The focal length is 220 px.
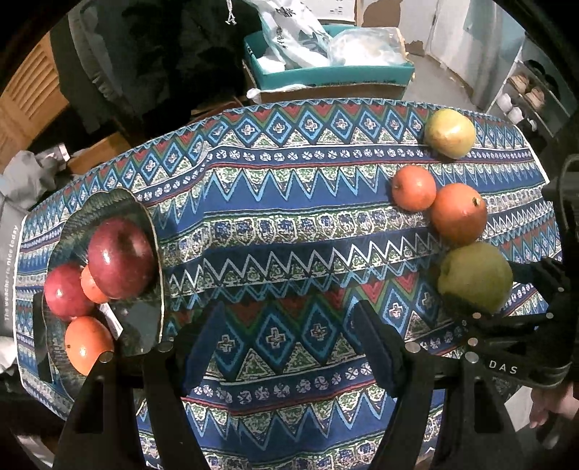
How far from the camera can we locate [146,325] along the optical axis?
0.175m

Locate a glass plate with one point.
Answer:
(145, 325)

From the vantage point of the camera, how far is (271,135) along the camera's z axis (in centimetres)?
21.9

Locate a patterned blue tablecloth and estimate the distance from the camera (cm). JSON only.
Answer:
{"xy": [290, 224], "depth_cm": 18.6}

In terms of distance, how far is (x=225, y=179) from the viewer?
0.185 meters

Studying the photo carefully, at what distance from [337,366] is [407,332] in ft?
0.227

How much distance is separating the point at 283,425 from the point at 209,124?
0.997ft

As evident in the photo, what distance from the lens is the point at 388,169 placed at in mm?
216

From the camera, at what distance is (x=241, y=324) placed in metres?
0.150

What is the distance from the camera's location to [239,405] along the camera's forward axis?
0.409 feet

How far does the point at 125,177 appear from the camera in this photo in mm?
226

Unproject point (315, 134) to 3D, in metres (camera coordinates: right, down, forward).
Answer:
(0.030, -0.120, 0.222)

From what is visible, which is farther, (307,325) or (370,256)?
(370,256)

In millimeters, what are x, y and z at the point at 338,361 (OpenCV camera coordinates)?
(38, 90, 150)

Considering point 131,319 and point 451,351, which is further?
point 131,319

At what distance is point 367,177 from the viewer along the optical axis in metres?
0.212

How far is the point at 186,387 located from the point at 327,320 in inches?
4.81

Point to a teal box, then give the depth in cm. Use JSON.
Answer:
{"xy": [326, 72], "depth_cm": 31.7}

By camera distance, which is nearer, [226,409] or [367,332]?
[367,332]

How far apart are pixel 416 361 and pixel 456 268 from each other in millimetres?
123
